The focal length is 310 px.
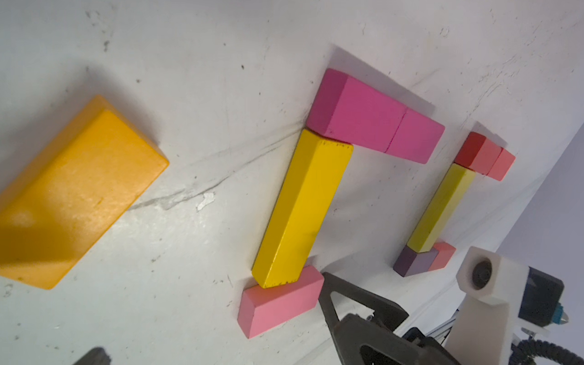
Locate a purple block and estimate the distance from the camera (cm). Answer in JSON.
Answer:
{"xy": [411, 260], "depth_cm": 32.2}

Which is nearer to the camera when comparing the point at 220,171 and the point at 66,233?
the point at 66,233

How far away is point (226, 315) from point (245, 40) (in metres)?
0.15

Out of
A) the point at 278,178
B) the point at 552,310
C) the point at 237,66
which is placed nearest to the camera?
the point at 237,66

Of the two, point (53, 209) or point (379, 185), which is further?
point (379, 185)

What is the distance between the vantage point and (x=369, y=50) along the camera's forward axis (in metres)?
0.17

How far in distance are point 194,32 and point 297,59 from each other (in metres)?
0.05

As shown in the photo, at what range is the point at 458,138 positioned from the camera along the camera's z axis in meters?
0.29

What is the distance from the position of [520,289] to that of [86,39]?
26.3 cm

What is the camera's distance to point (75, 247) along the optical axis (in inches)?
3.90

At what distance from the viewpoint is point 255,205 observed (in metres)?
0.16

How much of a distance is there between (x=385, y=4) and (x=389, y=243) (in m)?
0.20

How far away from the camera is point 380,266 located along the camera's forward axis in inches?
12.30

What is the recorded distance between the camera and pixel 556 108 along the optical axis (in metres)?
0.43

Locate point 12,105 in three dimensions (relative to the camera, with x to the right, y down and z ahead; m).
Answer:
(-0.082, -0.021, 0.084)

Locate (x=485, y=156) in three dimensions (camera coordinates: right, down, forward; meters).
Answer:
(0.180, -0.023, 0.305)

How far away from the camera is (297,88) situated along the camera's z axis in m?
0.15

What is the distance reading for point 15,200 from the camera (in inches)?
3.26
